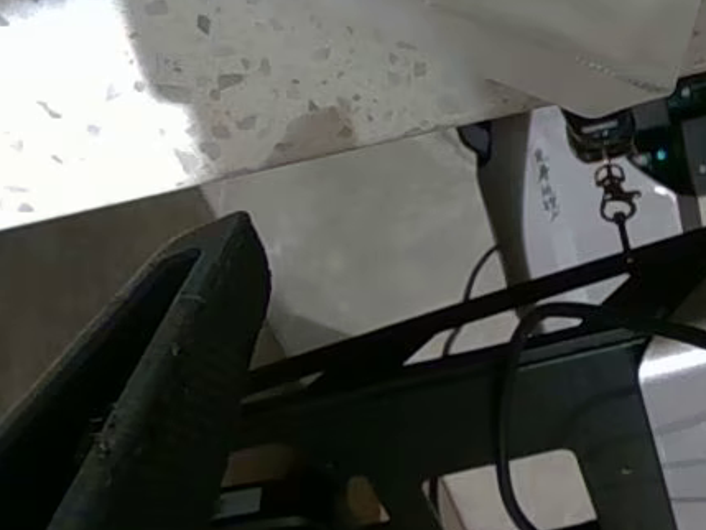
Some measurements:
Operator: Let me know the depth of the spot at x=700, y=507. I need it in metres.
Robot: roughly 0.366 metres
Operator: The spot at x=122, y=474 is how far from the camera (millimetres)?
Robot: roughly 92 millimetres
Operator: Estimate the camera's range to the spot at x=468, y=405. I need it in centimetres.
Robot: roughly 35.3 centimetres
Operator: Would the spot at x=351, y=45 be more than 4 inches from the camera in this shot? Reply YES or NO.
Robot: YES
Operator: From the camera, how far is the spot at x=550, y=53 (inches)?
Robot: roughly 6.3 inches
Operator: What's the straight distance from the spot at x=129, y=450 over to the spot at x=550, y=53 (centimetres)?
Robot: roughly 9.5 centimetres
